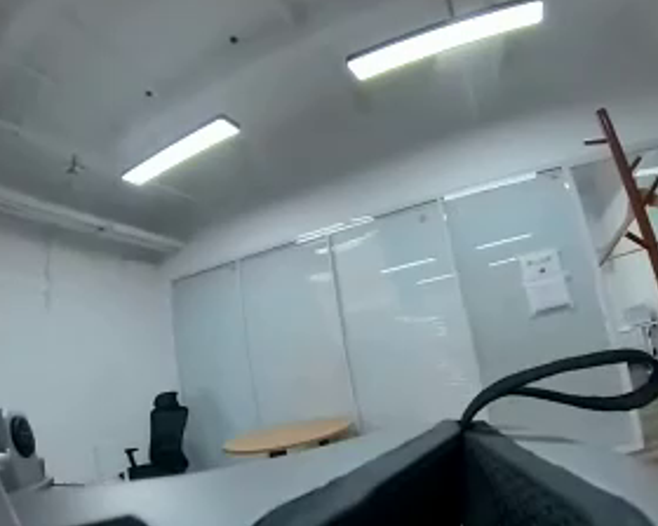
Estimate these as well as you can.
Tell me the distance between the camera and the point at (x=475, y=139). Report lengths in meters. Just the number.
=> 2.86
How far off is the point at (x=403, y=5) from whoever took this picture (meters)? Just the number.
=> 2.34
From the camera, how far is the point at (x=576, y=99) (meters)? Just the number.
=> 2.41
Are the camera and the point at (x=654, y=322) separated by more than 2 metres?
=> yep
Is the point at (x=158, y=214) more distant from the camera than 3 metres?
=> yep
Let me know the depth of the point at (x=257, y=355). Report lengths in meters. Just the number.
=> 3.70
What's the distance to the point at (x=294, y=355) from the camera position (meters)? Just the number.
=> 3.46
